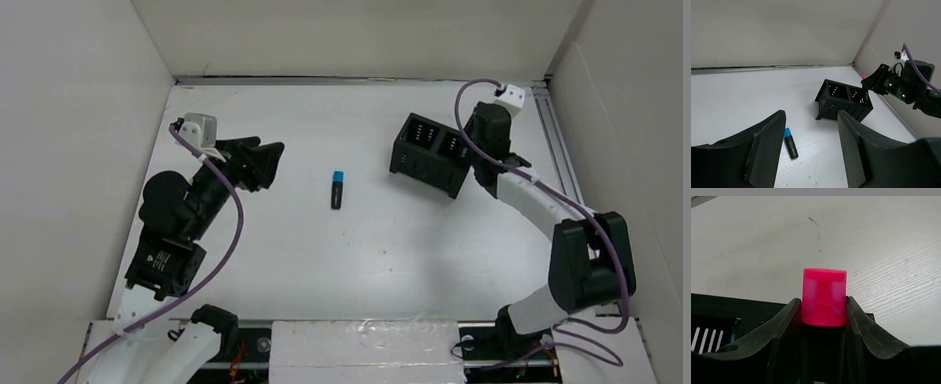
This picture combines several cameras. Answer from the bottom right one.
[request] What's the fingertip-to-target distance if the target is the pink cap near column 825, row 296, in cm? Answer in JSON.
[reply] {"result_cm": 1.7}
